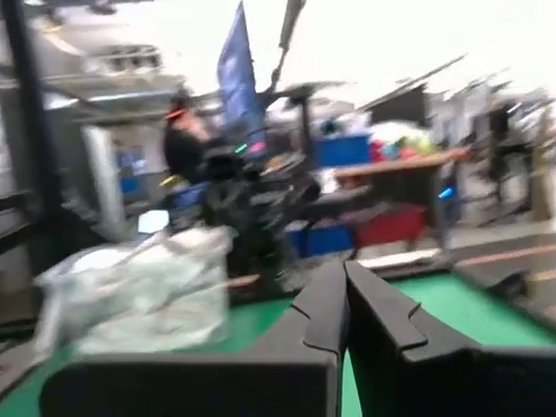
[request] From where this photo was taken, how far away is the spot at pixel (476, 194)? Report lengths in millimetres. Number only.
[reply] 4701
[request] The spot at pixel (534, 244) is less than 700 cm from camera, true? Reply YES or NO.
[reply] YES.
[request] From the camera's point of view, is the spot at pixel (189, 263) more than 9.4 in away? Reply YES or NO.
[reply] YES.
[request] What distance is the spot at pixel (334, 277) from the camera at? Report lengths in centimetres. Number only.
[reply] 8.9
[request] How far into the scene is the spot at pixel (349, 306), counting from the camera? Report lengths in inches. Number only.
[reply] 3.3
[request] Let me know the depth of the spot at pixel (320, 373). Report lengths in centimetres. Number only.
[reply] 3.4
